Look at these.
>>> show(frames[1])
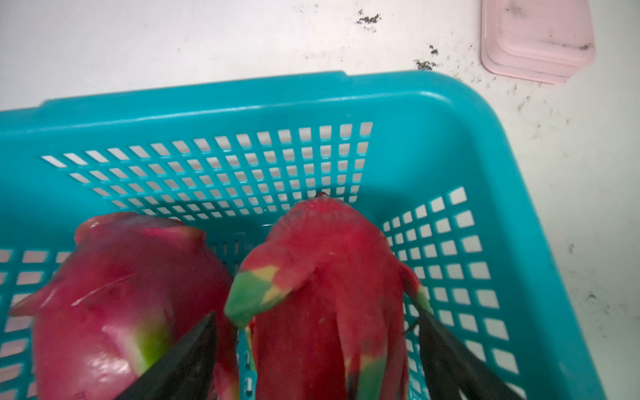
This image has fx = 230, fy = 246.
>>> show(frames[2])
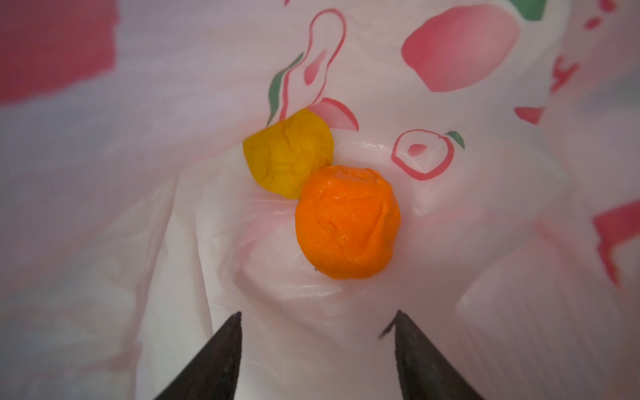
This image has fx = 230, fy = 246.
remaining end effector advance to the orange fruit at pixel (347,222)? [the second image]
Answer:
Around 75 millimeters forward.
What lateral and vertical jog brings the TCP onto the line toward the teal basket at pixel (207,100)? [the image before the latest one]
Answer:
Shift 48 millimeters left and 78 millimeters up.
